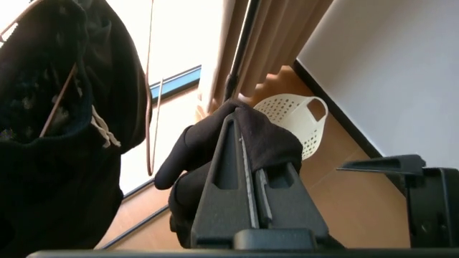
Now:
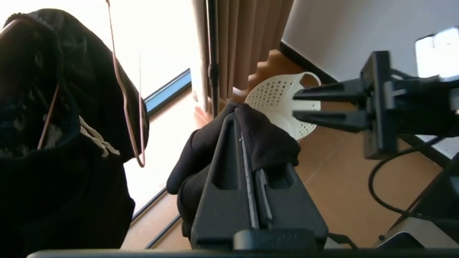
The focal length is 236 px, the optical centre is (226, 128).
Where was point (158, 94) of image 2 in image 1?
[163, 84]
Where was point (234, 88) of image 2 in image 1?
[239, 94]
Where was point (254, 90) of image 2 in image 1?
[261, 103]
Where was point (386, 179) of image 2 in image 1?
[369, 216]
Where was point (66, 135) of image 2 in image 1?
[75, 122]
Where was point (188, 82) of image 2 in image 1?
[196, 79]
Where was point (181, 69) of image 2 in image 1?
[193, 65]
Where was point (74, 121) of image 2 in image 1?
[87, 110]
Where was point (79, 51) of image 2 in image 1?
[102, 34]
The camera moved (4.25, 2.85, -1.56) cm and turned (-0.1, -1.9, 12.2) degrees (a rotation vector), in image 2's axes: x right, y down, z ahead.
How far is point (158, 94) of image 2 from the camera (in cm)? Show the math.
Match in image 1: (163, 84)
Lens distortion: small
Corrected for the turn = (163, 84) rotated by (0.1, 1.9, -12.2) degrees = (163, 97)
Shift in x = 163 − 158 = 5 px, too small to triangulate
Estimated depth ≈ 158.2 cm
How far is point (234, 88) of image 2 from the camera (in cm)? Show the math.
Match in image 1: (239, 94)
Lens distortion: small
Corrected for the turn = (239, 94) rotated by (0.1, 1.9, -12.2) degrees = (239, 91)
Shift in x = 239 − 234 = 5 px, too small to triangulate
Estimated depth ≈ 170.2 cm
